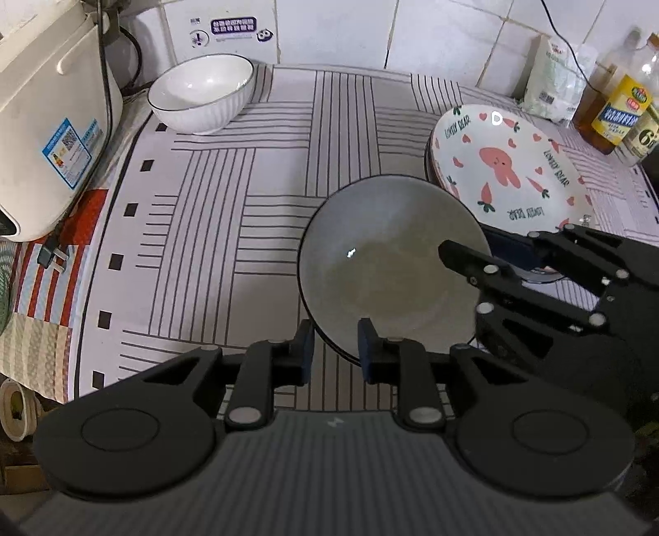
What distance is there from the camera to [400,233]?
0.586ft

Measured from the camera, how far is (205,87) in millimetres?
305

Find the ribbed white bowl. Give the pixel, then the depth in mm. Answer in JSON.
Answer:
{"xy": [202, 95], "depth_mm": 309}

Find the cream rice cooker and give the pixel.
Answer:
[50, 124]

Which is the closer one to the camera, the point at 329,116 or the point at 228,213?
the point at 228,213

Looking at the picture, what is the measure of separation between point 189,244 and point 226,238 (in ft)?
0.114

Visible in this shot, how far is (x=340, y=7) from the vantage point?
28.9 cm

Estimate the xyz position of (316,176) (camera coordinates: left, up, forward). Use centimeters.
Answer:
(1.5, 7.6, 28.8)

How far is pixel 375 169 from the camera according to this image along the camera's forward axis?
0.295 m

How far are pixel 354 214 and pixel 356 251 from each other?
0.021m

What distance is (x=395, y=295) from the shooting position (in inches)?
6.85

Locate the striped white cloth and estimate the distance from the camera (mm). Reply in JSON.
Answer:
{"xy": [231, 198], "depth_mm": 273}

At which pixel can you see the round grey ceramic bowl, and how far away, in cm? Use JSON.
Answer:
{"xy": [387, 264], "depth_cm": 17.8}

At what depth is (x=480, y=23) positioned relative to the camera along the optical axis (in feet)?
0.941

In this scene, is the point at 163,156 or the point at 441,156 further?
the point at 163,156

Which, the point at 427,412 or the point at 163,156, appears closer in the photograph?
the point at 427,412

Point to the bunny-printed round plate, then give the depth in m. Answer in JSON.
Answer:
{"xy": [511, 165], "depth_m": 0.283}

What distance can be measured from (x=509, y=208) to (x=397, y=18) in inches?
10.76

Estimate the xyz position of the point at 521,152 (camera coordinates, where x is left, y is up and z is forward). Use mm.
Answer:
(-217, 119, 292)

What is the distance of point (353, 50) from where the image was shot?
349mm

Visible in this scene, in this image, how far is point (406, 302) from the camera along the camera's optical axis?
17.3 centimetres

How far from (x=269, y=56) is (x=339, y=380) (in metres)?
0.400
